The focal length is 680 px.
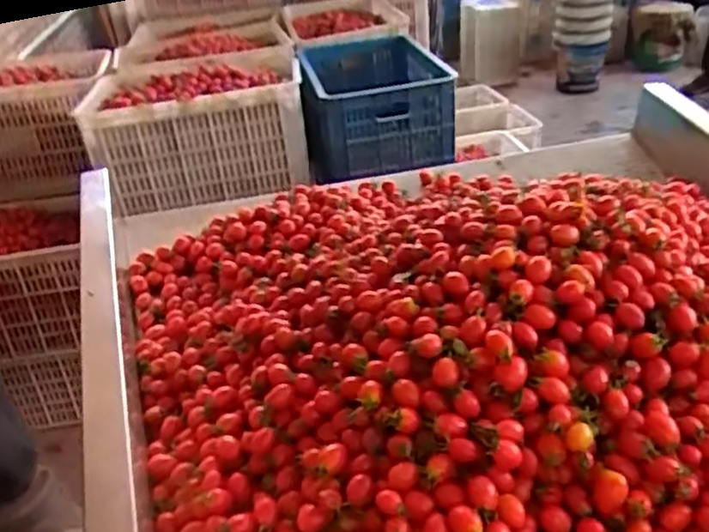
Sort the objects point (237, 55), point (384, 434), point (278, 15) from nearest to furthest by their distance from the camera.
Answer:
point (384, 434) → point (237, 55) → point (278, 15)

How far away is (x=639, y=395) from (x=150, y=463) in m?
0.502

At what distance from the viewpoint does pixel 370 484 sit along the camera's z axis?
1.969 ft

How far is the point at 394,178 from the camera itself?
1342mm

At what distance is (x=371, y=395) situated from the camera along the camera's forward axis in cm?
64.3

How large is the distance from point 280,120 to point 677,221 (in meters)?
0.976

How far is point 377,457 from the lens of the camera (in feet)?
2.052

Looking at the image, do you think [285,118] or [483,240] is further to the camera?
[285,118]

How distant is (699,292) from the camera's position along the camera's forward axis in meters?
0.687

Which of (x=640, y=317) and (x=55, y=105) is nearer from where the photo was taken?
(x=640, y=317)

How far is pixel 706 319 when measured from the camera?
68.6 cm

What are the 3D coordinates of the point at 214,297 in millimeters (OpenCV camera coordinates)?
(-210, 47, 1020)

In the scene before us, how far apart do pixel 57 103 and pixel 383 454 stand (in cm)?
157.9

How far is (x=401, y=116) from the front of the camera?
151.6 centimetres

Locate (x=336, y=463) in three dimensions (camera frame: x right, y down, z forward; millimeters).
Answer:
(-16, 181, 625)

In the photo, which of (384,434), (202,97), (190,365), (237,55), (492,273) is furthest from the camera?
(237,55)

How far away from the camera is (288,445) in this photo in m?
0.691

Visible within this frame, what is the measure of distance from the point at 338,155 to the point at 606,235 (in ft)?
3.442

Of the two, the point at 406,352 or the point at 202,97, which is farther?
the point at 202,97

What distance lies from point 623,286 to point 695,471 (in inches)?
7.20

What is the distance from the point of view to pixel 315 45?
194.2 cm

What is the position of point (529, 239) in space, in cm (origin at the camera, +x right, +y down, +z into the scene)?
(18.8, -2.8, 73.2)

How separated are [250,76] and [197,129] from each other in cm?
20.5
